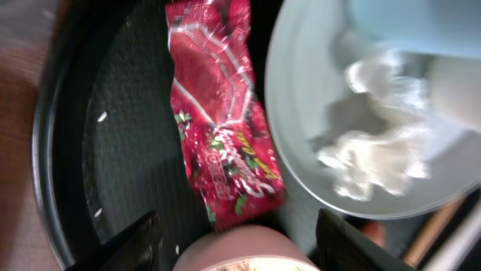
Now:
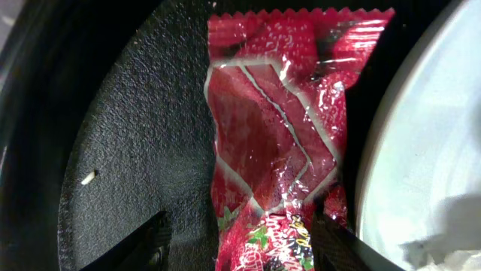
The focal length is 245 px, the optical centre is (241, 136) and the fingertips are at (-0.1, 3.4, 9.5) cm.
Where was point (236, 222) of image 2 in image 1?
[194, 126]
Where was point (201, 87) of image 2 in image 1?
[166, 45]
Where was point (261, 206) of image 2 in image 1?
[214, 121]
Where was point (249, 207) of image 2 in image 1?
[203, 118]
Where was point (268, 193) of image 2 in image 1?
[217, 112]
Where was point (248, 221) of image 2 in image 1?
[205, 130]
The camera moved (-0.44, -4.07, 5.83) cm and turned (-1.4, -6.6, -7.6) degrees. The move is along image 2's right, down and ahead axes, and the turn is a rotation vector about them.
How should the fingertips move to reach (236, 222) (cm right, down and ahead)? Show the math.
Same point in image 1: (194, 126)
Lens distortion: small
Without the rotation = (194, 126) rotated by (1.4, 6.6, 7.6) degrees = (225, 116)
Parallax in y = 116 - 222 = -106 px
Pixels from centre = 116 - 136 = -20 px
Depth = (focal length × move down - pixels from centre × move ahead) / parallax = (245 × (-4.07) - (-20) × 5.83) / (-106) = (-997.15 - (-116.6)) / (-106) = -880.55 / (-106) = 8.3 cm
Right of the camera = (x - centre x) × depth / focal length = (236 - 241) × 8.3 / 245 = -0.2 cm
Down from the camera = (y - centre y) × depth / focal length = (222 - 136) × 8.3 / 245 = 2.9 cm
From the fingertips = (right, down, depth) - fingertips = (-0.2, 2.9, 8.3) - (-0.1, 3.4, 9.5) = (-0.1, -0.5, -1.2) cm
Between the fingers? yes
